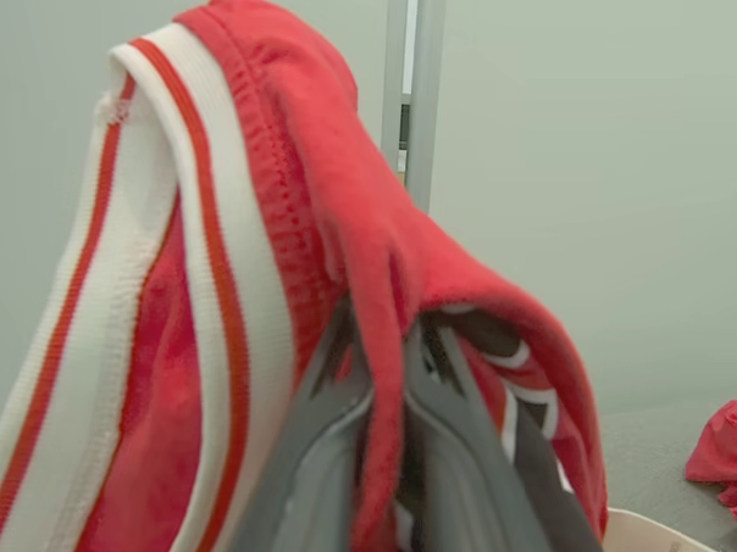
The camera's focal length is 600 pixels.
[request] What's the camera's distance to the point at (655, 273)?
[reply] About 113.7 cm.
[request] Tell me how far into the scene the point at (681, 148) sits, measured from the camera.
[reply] About 109.8 cm.
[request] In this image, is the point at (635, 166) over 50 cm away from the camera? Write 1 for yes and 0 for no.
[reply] 1
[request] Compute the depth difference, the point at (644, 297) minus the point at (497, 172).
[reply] About 20.6 cm.
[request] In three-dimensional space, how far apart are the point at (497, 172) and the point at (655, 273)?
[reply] About 43.4 cm.
